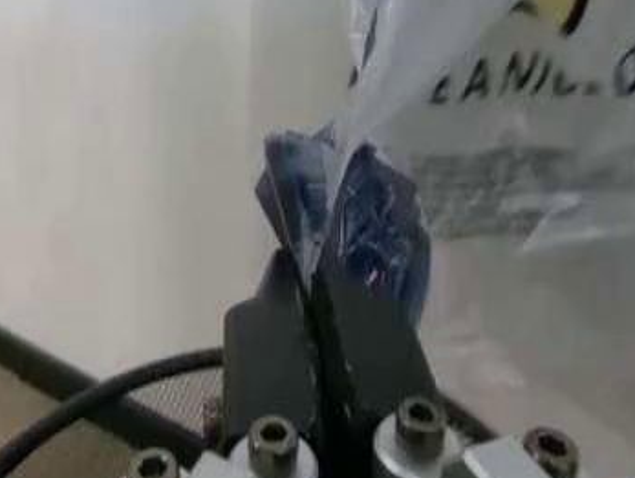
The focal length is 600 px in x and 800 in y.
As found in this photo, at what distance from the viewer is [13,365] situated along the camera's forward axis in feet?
2.731

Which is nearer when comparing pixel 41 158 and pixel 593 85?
pixel 593 85

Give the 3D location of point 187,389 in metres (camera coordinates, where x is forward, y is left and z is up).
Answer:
(0.640, 0.144, -0.124)

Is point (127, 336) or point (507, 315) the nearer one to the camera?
point (507, 315)

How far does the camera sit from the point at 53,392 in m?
0.781

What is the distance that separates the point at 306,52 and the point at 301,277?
0.351m

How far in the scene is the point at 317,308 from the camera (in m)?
0.120

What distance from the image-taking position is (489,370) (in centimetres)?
44.5

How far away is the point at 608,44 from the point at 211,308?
0.391m

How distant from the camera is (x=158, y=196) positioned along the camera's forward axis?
604mm

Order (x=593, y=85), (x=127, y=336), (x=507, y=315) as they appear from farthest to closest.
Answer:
1. (x=127, y=336)
2. (x=507, y=315)
3. (x=593, y=85)

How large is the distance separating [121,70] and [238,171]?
160 millimetres

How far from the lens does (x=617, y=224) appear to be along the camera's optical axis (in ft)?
1.150

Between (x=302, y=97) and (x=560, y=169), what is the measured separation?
19.5cm

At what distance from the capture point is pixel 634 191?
0.343m

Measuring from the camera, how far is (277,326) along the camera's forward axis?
0.367ft

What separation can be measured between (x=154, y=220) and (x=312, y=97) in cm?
23.1

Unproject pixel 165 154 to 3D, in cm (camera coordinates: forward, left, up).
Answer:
(58.5, 15.3, 6.4)

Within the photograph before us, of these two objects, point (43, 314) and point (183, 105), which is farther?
point (43, 314)

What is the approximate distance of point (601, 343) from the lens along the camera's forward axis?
37.3 cm

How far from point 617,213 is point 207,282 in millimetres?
369

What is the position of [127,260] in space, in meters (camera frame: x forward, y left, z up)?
(0.649, 0.215, -0.018)

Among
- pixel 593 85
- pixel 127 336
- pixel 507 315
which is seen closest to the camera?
pixel 593 85
